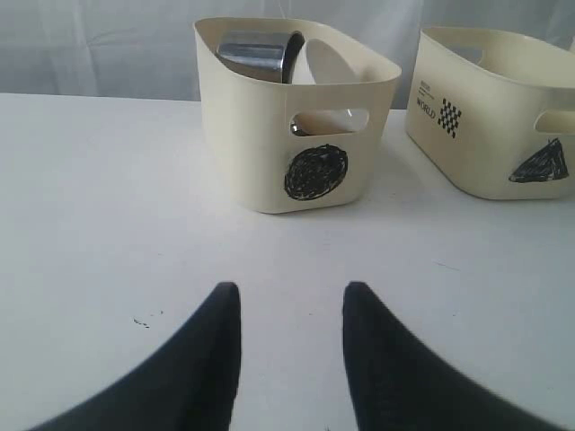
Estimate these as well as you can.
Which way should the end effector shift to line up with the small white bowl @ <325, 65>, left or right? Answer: right
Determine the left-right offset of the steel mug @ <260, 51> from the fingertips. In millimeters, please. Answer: 26 to the left
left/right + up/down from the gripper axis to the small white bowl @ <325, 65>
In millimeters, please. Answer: 36 to the right, 39 up
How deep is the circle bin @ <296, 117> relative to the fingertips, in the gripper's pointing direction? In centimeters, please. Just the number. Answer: 31.1
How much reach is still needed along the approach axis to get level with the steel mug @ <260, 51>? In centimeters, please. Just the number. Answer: 34.2
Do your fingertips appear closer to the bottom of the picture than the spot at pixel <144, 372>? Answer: no
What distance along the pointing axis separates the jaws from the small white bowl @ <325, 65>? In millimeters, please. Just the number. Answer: 345
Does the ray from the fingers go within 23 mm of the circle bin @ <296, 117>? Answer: yes
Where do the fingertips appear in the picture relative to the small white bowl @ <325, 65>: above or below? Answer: below
